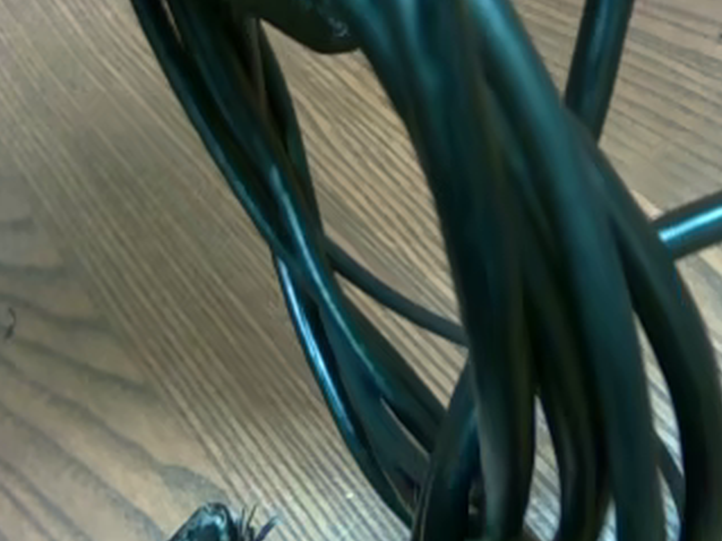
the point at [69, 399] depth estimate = 9.9 in
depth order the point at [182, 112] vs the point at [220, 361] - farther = the point at [182, 112]
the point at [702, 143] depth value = 9.8 in
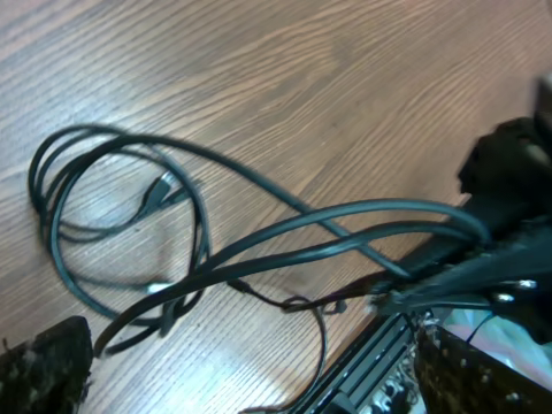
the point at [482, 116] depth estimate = 24.5 in
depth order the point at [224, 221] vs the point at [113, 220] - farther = the point at [224, 221]
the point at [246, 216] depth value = 16.0 in
